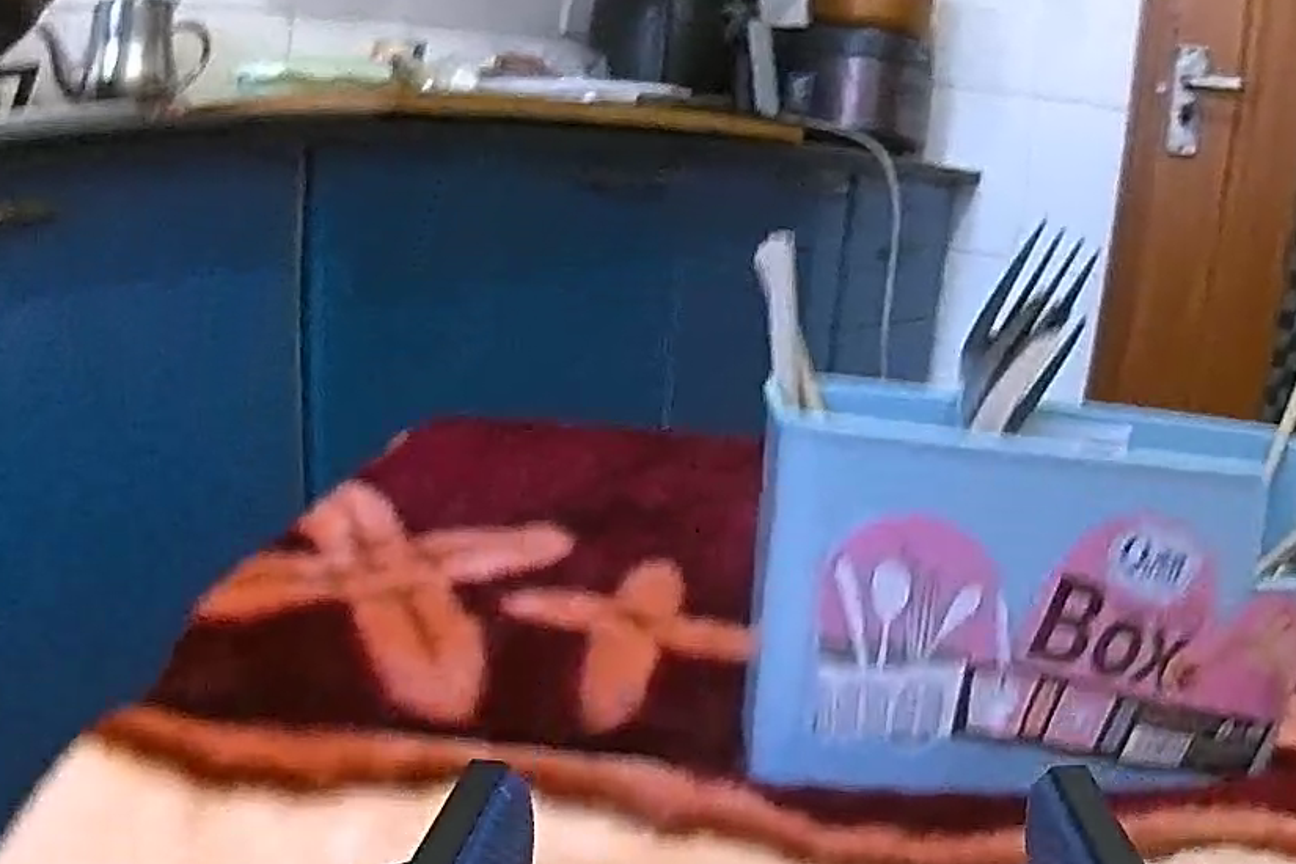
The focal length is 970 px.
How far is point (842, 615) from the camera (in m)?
0.269
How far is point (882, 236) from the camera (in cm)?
143.6
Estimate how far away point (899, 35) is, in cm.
142.6
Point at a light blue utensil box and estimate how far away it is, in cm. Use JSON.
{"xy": [970, 611], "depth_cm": 26.8}
